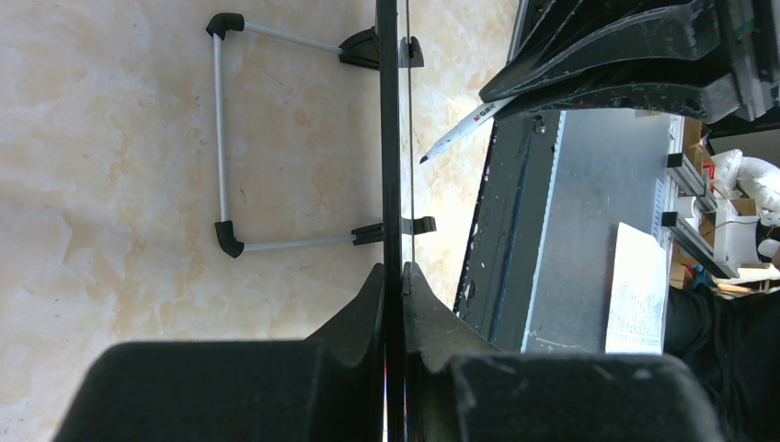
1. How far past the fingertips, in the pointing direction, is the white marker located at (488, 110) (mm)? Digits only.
130
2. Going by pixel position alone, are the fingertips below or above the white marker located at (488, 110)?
below
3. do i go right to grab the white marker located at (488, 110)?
yes
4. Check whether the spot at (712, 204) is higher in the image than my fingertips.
yes
